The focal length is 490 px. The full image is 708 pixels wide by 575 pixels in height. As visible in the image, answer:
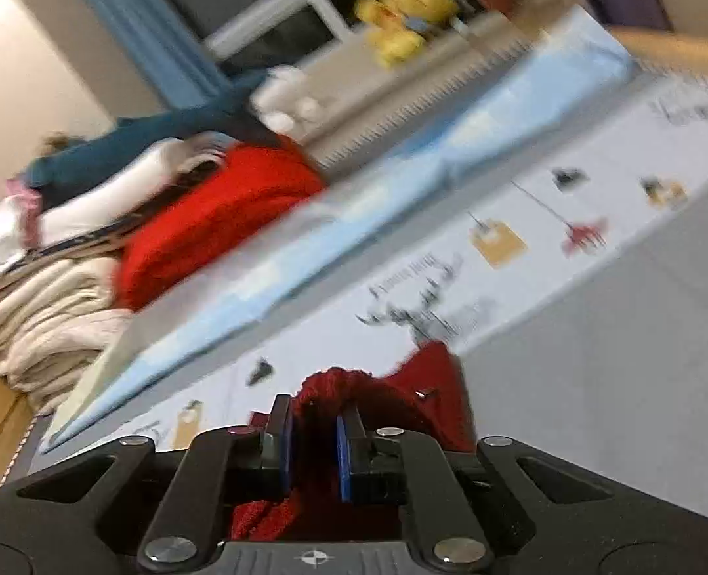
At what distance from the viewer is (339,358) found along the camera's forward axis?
71.3 cm

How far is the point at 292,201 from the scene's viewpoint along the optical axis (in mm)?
1125

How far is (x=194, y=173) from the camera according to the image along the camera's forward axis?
1193 millimetres

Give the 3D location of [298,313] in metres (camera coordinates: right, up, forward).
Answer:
(-0.104, -0.048, 0.919)

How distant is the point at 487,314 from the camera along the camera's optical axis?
0.59 m

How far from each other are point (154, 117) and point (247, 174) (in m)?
0.36

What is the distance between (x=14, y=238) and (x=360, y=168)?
103.7 centimetres

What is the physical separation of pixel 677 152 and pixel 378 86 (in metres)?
1.08

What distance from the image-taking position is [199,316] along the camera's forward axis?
45.19 inches

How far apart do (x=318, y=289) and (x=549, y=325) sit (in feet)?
1.70

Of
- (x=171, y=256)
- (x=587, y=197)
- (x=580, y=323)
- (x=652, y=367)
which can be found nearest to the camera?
(x=652, y=367)

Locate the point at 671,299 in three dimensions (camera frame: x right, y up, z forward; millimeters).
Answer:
(321, -11, 422)

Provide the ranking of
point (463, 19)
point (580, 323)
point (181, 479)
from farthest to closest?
point (463, 19) → point (580, 323) → point (181, 479)

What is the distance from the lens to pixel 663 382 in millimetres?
365

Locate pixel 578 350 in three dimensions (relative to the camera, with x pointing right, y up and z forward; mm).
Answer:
(227, -63, 459)

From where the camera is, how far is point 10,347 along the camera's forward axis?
4.249ft

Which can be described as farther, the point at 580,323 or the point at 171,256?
the point at 171,256

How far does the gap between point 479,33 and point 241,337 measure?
1.20 m

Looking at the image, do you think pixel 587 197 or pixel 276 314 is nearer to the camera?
pixel 587 197

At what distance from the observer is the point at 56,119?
146.2 cm

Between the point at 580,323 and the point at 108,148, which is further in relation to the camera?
the point at 108,148

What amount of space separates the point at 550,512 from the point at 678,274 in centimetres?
48.9

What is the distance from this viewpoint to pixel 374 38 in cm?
159.1
